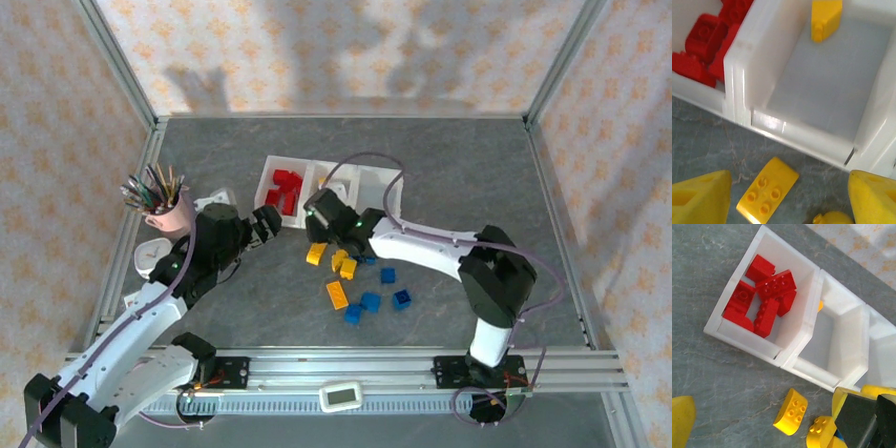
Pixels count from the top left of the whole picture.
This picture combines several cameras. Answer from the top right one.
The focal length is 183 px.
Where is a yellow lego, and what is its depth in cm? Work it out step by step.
Position in the image: (768, 189)
Edge pixels: (753, 182), (780, 202)
Size in the image = sqrt((780 - 753)^2 + (202 - 182)^2) = 34 px
Actual size: about 3.1 cm
Depth = focal length * actual size / size in the image = 183 * 3.1 / 34 = 16.7 cm
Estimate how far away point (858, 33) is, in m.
0.212
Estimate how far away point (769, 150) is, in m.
0.196
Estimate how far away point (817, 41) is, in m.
0.214
